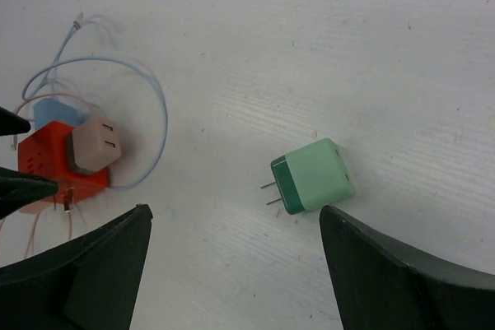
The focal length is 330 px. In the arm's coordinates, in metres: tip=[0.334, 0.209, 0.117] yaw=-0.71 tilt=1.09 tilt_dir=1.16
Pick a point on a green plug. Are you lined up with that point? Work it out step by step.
Green plug: pixel (310, 175)
Where the gripper would land if it went straight down: (295, 215)
Gap right in the picture ≈ 0.013 m
Gap up in the picture ≈ 0.026 m
Picture right, in the arm's axes = (cos(yaw), sin(yaw)) = (cos(-0.71), sin(-0.71)) = (0.758, -0.652)
Picture up, in the arm's axes = (-sin(yaw), cos(yaw)) = (0.652, 0.758)
Move = gap right × picture right + gap up × picture up = 0.013 × (0.758, -0.652) + 0.026 × (0.652, 0.758) = (0.027, 0.011) m
Target = tip + move = (0.334, 0.209) + (0.027, 0.011) = (0.361, 0.220) m
Distance to move = √(0.027² + 0.011²) = 0.029 m
Lined up (within 0.02 m)? 0.029 ≥ 0.02, so no
